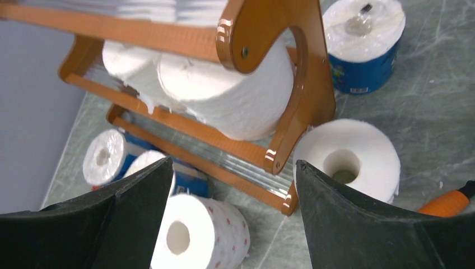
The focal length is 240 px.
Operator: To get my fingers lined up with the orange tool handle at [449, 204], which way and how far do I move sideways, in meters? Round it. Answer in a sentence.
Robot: Measured sideways from the fingers, the position of the orange tool handle at [449, 204] is 0.25 meters right.
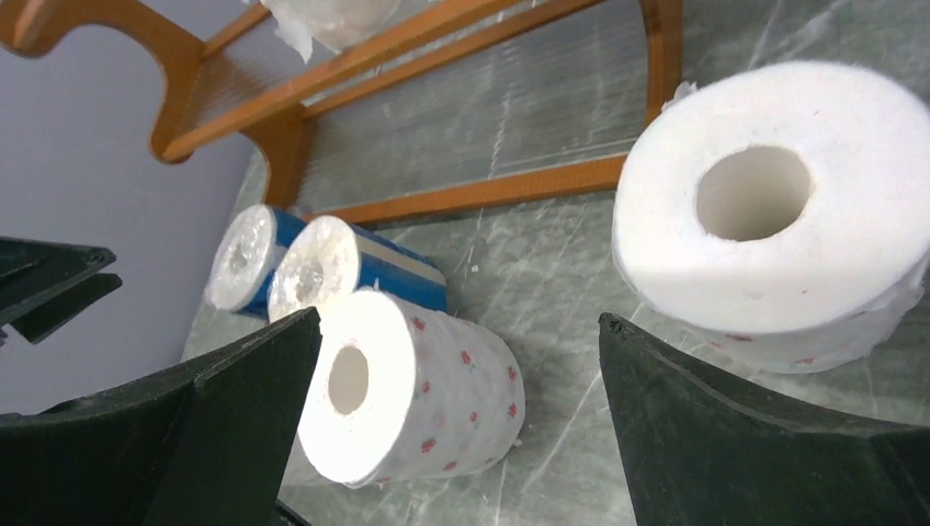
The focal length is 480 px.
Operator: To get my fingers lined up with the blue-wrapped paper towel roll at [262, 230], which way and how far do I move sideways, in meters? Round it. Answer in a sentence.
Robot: Measured sideways from the fingers, the position of the blue-wrapped paper towel roll at [262, 230] is 0.19 meters left.
